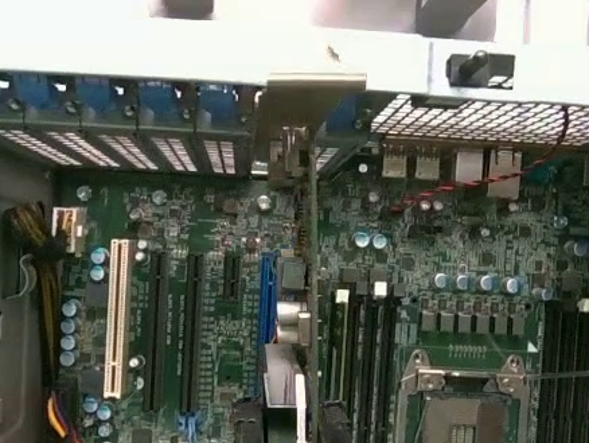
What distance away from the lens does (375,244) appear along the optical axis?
294 millimetres

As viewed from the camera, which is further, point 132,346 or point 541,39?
point 541,39

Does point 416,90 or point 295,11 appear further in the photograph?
point 295,11

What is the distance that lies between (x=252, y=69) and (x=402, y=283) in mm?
186

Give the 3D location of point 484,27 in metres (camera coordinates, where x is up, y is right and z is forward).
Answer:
(0.115, 0.113, 0.333)

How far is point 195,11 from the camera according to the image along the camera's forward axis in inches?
12.38

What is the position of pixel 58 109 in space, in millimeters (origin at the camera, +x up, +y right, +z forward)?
(39, -83, 183)

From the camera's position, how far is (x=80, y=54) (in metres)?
0.145

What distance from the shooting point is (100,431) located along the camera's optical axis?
10.94 inches

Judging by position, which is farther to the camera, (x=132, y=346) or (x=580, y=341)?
(x=580, y=341)

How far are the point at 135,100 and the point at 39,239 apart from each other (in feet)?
0.270

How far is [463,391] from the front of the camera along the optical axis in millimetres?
300

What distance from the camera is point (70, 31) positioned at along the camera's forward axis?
0.144m

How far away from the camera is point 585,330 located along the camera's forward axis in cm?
30.7

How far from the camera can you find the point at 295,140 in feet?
0.508

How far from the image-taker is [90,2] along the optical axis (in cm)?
31.1

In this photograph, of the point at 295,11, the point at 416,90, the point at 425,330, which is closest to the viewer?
the point at 416,90

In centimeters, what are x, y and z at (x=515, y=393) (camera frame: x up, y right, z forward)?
(-9.9, 12.7, 30.4)

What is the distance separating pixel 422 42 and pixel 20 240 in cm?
17.5

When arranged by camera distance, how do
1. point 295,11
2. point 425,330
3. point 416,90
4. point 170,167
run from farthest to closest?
point 295,11 > point 425,330 > point 170,167 > point 416,90

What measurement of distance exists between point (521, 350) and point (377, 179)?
0.422 feet

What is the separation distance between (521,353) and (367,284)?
0.325 ft

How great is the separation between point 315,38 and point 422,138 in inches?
5.20
